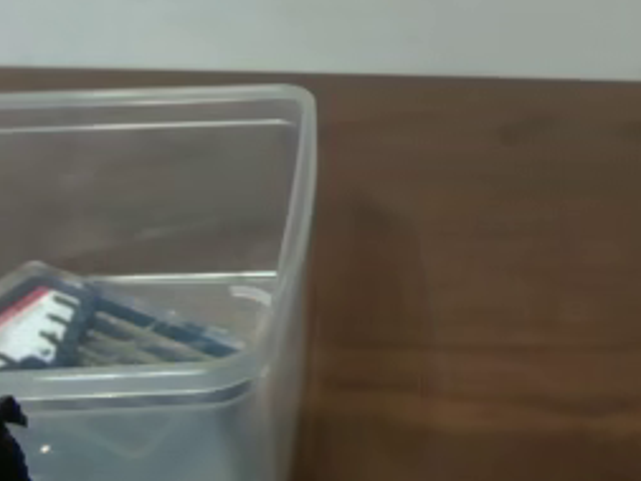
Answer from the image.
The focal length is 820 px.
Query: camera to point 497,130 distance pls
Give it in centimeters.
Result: ~52.7 cm.
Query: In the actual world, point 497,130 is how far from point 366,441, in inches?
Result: ~10.6 in.
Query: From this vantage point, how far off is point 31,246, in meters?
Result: ~0.423 m.
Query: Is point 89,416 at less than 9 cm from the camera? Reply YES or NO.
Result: NO.
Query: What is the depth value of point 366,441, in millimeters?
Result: ~325 mm.
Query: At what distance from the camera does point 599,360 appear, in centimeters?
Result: ~34.7 cm.
